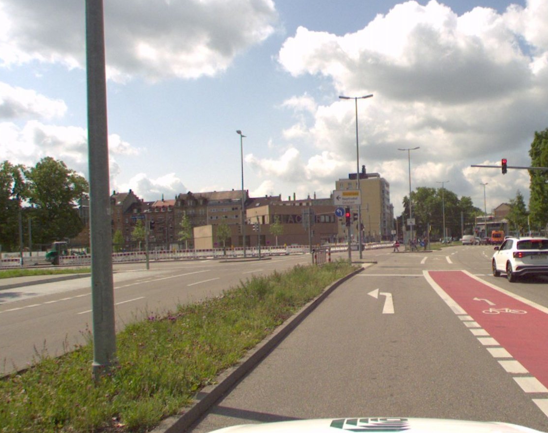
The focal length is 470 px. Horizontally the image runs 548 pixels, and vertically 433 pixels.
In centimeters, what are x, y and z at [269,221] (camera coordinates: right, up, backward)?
(2, -81, -7631)

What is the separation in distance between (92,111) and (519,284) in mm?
13632

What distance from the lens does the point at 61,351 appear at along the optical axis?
6510mm

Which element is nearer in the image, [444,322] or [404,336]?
[404,336]

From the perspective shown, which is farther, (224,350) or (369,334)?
(369,334)

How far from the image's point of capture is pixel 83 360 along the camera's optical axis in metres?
5.25

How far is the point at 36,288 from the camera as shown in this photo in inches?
834

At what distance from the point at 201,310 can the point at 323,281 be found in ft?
22.8

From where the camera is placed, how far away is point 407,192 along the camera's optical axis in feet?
180

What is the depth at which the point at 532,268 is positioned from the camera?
1441 centimetres

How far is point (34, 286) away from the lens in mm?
21738

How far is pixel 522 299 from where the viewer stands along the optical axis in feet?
34.8

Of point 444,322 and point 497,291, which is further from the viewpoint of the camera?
point 497,291

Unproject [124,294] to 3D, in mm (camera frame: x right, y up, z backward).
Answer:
(-4692, -2549, -16678)

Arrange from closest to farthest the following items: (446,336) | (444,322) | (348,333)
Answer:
1. (446,336)
2. (348,333)
3. (444,322)

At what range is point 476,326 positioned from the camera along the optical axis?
24.9 feet

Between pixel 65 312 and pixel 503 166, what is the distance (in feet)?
72.8

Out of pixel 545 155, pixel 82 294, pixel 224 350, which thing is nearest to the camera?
pixel 224 350

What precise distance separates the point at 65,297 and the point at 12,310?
3.04 m

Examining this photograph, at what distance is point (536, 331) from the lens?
6871mm

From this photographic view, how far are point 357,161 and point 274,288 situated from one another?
26.5m

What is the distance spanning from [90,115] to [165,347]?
106 inches

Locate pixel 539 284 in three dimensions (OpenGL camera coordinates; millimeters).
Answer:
(8587, -2152, -13890)
